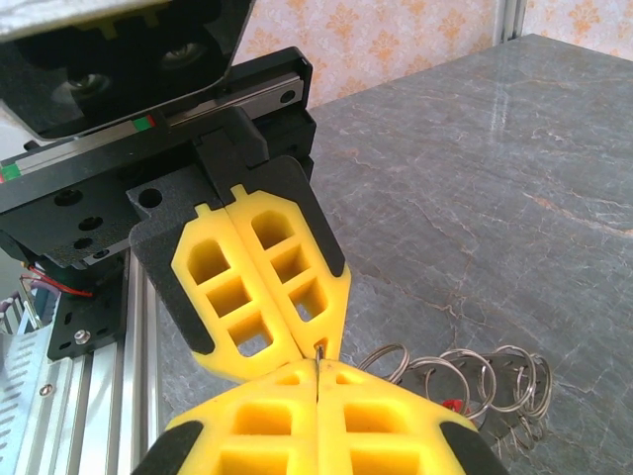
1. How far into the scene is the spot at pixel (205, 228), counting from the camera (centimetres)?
10.7
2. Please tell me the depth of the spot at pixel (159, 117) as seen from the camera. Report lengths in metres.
0.115
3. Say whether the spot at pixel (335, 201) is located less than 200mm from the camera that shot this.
no
